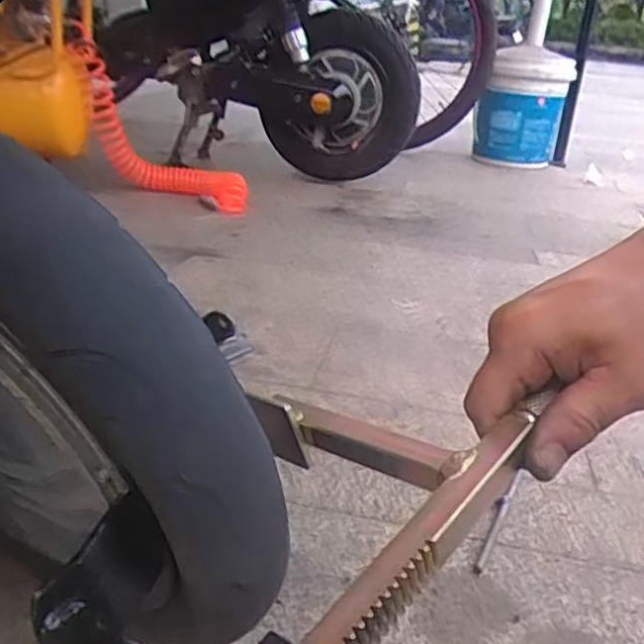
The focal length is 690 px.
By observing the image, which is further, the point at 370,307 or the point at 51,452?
the point at 370,307

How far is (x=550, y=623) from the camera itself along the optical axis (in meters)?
0.498

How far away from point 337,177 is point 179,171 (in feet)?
1.309

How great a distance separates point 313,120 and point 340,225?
0.298 metres

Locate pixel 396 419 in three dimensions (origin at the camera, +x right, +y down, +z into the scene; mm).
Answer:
(78, 103, 732)

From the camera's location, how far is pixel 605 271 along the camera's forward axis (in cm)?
30.4

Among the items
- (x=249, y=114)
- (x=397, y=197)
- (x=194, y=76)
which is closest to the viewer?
(x=194, y=76)

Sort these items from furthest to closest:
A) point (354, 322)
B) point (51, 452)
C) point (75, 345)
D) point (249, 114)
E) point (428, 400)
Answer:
1. point (249, 114)
2. point (354, 322)
3. point (428, 400)
4. point (51, 452)
5. point (75, 345)

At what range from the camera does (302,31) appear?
139.2 cm

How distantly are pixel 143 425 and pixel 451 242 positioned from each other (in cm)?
111.2

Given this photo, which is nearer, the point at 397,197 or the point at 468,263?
the point at 468,263

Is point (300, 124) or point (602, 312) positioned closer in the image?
point (602, 312)

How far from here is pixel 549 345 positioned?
293 millimetres

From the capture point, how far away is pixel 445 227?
1.399 m

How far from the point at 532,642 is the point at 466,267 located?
796 millimetres

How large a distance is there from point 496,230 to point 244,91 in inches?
22.91

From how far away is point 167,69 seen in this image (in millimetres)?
1422

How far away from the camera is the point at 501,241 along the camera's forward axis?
135.4 cm

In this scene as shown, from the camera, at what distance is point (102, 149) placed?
1317 millimetres

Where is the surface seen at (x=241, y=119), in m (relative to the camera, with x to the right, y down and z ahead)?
(-0.212, -0.537, 1.835)

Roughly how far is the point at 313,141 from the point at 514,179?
66.4 cm

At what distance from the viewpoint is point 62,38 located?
1.233m

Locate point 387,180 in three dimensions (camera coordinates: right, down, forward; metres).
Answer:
(0.154, -0.333, 1.635)
